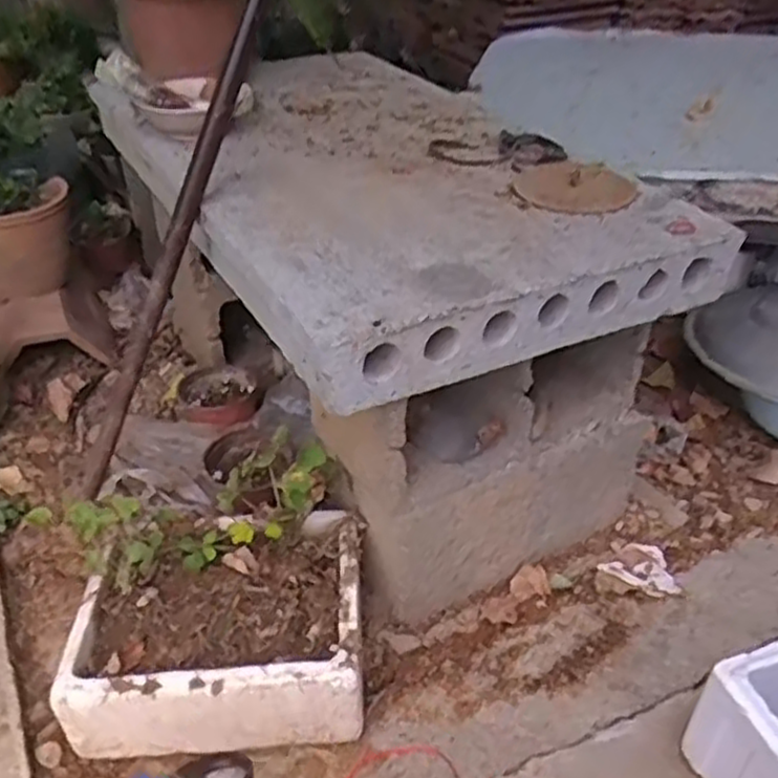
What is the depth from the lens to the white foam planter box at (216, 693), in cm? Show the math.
Edge pixels: (50, 689), (363, 689)
True size across the view ≈ 35.0 cm
Size in the image = 363 − 50 = 313 px
Focal length ≈ 800 px
Distance = focal length × true size / size in the image = 800 × 35.0 / 313 = 89.5 cm
